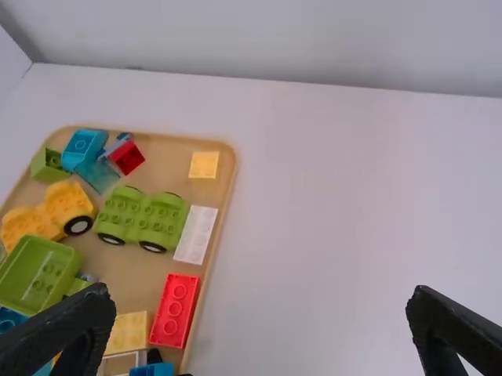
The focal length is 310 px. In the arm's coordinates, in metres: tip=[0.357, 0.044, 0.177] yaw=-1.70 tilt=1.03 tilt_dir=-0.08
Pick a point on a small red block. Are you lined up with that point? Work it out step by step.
Small red block: at (169, 330)
Where the gripper would land if lowered straight down: (279, 356)
Offset right in the picture ≈ -0.101 m
Offset up in the picture ≈ 0.021 m
Picture right, in the arm's axes = (cos(yaw), sin(yaw)) = (cos(-1.70), sin(-1.70)) = (-0.129, -0.992)
Picture up, in the arm's axes = (-sin(yaw), cos(yaw)) = (0.992, -0.129)
Move = offset right * picture right + offset up * picture up = -0.101 * (-0.129, -0.992) + 0.021 * (0.992, -0.129) = (0.034, 0.097) m
New position = tip + move = (0.357, 0.044) + (0.034, 0.097) = (0.391, 0.141) m
Length of the move = sqrt(0.034^2 + 0.097^2) = 0.103 m
Lined up (within 0.02 m)? 0.103 >= 0.02, so no
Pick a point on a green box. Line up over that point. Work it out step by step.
Green box: at (39, 270)
Where the gripper would land if lowered straight down: (279, 356)
Offset right in the picture ≈ -0.239 m
Offset up in the picture ≈ 0.076 m
Picture right, in the arm's axes = (cos(yaw), sin(yaw)) = (cos(-1.70), sin(-1.70)) = (-0.129, -0.992)
Picture up, in the arm's axes = (-sin(yaw), cos(yaw)) = (0.992, -0.129)
Move = offset right * picture right + offset up * picture up = -0.239 * (-0.129, -0.992) + 0.076 * (0.992, -0.129) = (0.106, 0.227) m
New position = tip + move = (0.357, 0.044) + (0.106, 0.227) = (0.463, 0.271) m
Length of the move = sqrt(0.106^2 + 0.227^2) = 0.251 m
Lined up already (within 0.02 m)? 0.251 >= 0.02, so no
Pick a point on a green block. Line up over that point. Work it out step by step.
Green block: at (48, 171)
Where the gripper would land if lowered straight down: (279, 356)
Offset right in the picture ≈ -0.273 m
Offset up in the picture ≈ 0.198 m
Picture right, in the arm's axes = (cos(yaw), sin(yaw)) = (cos(-1.70), sin(-1.70)) = (-0.129, -0.992)
Picture up, in the arm's axes = (-sin(yaw), cos(yaw)) = (0.992, -0.129)
Move = offset right * picture right + offset up * picture up = -0.273 * (-0.129, -0.992) + 0.198 * (0.992, -0.129) = (0.232, 0.245) m
New position = tip + move = (0.357, 0.044) + (0.232, 0.245) = (0.589, 0.289) m
Length of the move = sqrt(0.232^2 + 0.245^2) = 0.337 m
Lined up already (within 0.02 m)? 0.337 >= 0.02, so no
